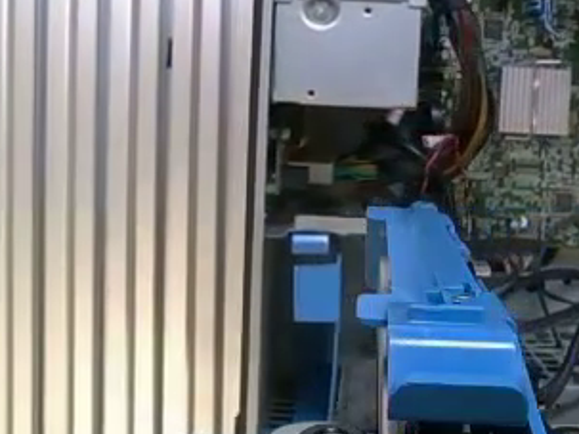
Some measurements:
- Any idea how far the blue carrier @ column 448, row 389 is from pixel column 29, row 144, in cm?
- Close to 47 cm.
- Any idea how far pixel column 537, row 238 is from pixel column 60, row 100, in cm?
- Close to 33 cm.
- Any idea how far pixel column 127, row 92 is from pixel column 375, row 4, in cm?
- Close to 24 cm.
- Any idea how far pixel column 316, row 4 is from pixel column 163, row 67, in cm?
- Close to 21 cm.
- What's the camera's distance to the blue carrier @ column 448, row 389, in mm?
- Estimated at 106 mm.
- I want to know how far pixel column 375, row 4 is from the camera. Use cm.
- Depth: 32 cm.
